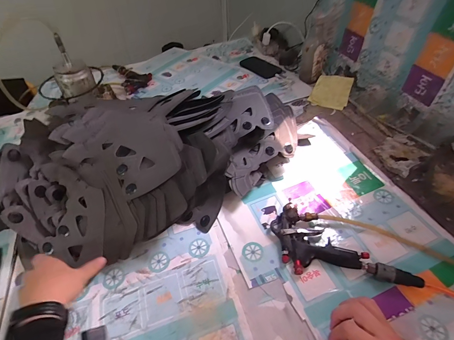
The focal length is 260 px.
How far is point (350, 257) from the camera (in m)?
0.447
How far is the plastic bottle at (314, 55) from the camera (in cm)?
86.1
